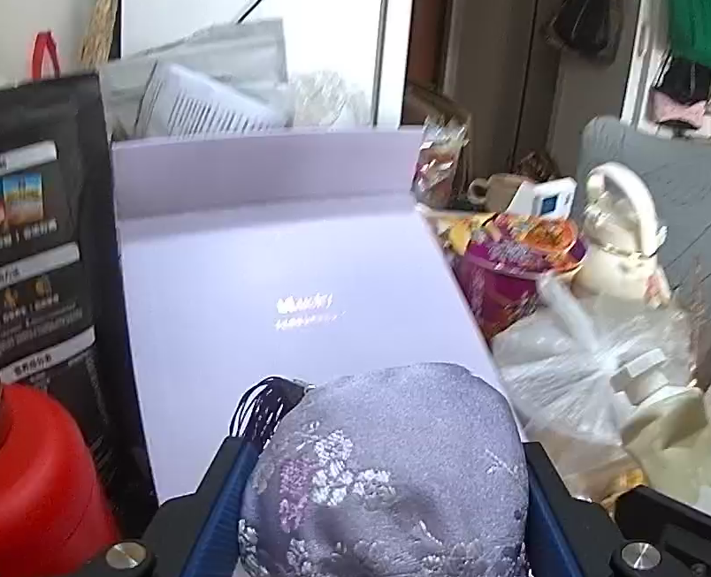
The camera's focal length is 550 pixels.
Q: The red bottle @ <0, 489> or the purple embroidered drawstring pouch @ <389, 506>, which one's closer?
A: the purple embroidered drawstring pouch
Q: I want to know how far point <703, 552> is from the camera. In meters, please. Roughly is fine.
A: 0.11 m
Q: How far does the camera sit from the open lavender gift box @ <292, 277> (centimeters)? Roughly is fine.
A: 35 cm
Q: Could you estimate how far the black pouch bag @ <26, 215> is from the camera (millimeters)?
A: 235 mm
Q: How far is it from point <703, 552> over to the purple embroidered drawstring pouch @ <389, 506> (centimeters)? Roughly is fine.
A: 9 cm
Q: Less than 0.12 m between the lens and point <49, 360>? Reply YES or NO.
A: NO
